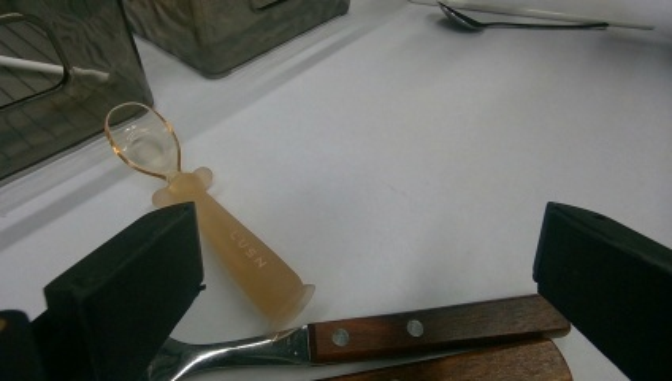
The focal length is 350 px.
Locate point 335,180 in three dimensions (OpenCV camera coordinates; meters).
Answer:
(-0.001, -0.005, 0.174)

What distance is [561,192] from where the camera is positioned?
0.187 metres

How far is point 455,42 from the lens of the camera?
0.281 meters

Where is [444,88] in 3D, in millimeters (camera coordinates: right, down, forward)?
(75, -71, 238)

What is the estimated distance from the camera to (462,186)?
0.181m

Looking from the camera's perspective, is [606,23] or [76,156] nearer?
[76,156]

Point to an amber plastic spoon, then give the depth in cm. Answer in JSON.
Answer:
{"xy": [219, 234], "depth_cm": 13.1}

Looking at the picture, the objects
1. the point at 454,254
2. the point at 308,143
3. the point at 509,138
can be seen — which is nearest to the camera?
the point at 454,254

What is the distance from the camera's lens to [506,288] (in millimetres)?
147

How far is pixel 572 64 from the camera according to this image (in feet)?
0.918

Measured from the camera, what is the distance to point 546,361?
0.116 metres

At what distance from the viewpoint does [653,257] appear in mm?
61

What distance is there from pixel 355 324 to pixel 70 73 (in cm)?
15.7

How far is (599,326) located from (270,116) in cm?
17.3

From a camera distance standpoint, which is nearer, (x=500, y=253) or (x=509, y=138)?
(x=500, y=253)

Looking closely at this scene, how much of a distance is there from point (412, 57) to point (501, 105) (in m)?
0.074

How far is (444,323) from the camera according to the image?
0.405 ft

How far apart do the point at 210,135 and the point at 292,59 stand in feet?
0.294
